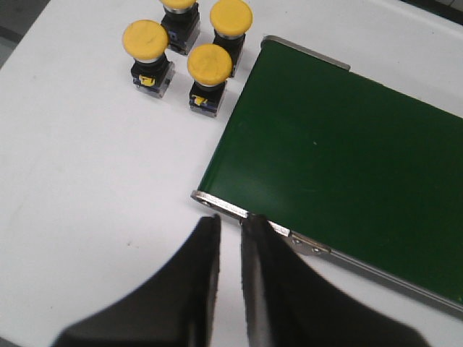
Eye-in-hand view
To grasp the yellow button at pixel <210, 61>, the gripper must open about 3.8cm.
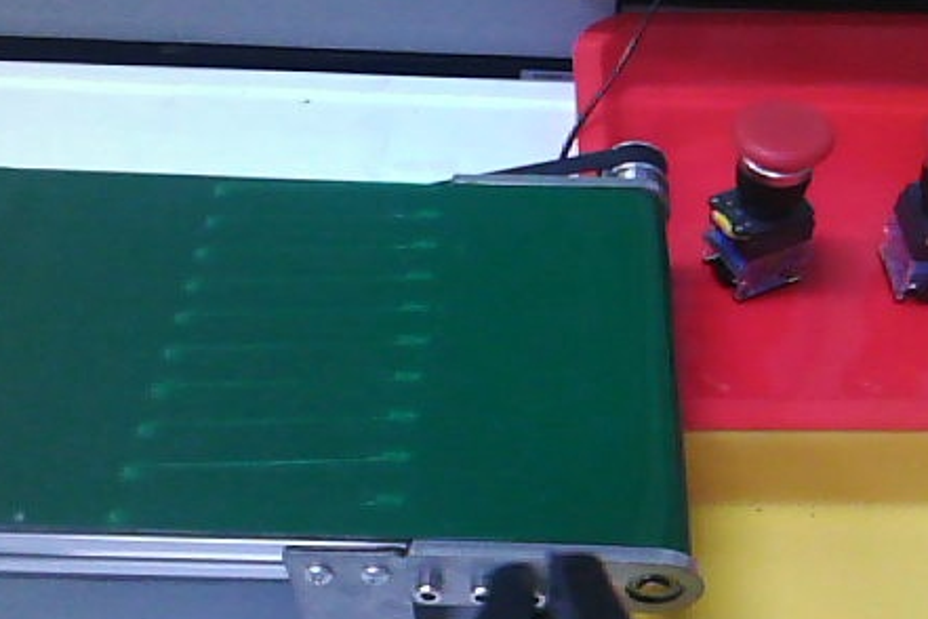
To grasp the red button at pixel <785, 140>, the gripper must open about 3.4cm.
